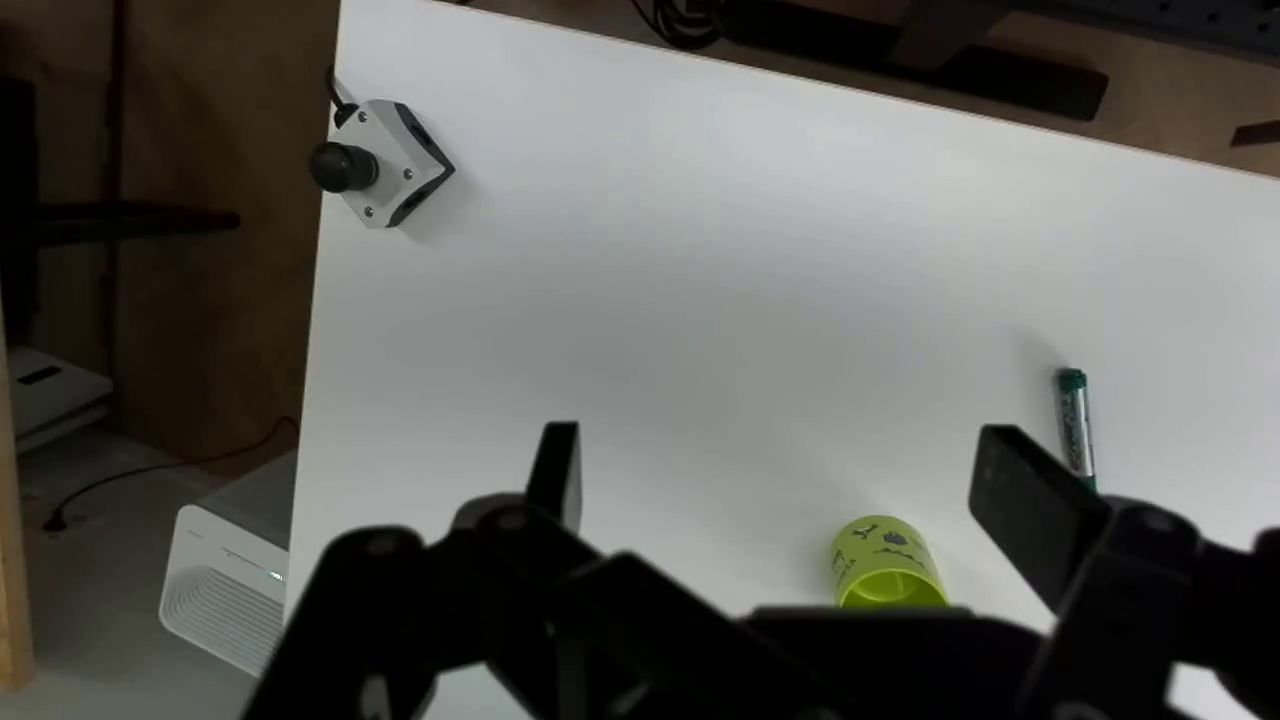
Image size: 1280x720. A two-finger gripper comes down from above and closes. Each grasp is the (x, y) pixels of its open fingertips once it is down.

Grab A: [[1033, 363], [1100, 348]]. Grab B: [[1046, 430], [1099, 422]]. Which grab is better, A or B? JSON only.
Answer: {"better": "B", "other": "misses"}

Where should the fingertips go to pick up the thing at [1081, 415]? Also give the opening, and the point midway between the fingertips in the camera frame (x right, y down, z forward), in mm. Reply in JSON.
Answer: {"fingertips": [[1044, 419], [1098, 411]], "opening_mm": 40, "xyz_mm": [343, 42, 589]}

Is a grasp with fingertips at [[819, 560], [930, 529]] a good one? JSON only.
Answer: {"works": false, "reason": "slips"}

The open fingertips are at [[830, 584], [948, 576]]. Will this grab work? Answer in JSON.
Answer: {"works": true}

